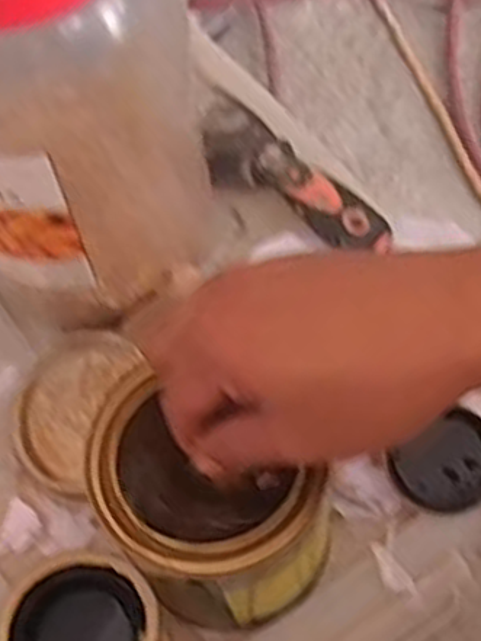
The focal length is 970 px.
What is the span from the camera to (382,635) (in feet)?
1.686

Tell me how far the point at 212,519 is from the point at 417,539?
0.443 feet

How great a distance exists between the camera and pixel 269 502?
0.431m

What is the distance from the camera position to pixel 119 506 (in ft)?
1.333

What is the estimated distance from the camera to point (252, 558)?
1.307 feet

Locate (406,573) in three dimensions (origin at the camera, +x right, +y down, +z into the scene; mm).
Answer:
(88, 134, 504)

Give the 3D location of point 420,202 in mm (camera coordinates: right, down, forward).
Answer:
(175, -113, 951)

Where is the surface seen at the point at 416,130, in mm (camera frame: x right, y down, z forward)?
(179, -191, 1004)

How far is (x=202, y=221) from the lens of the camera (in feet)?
2.004

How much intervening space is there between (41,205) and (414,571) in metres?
0.269

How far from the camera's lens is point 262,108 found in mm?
664

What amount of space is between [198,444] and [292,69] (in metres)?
0.737

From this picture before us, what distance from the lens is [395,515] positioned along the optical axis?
52.8 centimetres

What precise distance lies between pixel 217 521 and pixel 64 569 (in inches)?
2.97

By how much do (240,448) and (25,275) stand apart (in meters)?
0.239

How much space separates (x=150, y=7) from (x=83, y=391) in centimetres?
21.9

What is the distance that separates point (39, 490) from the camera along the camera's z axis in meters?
0.553

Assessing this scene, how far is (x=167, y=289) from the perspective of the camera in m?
0.573
